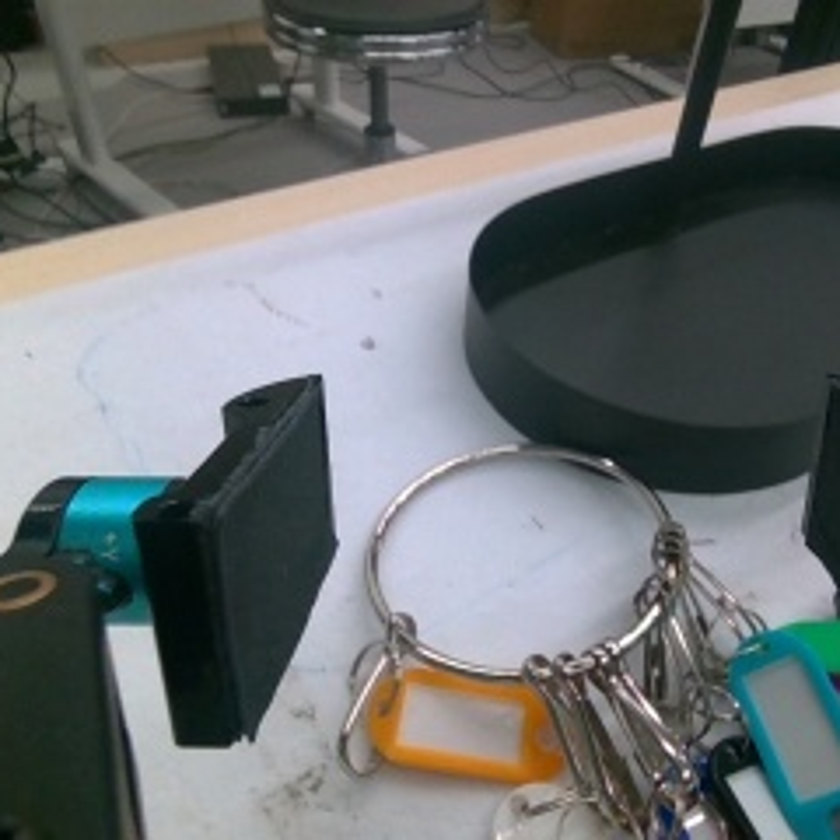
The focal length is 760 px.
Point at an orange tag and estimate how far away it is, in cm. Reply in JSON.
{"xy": [456, 726], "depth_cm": 18.0}
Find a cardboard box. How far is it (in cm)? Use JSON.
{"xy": [659, 36], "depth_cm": 251.9}
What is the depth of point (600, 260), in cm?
34.2
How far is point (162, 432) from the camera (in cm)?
24.6
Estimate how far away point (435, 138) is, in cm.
195.8
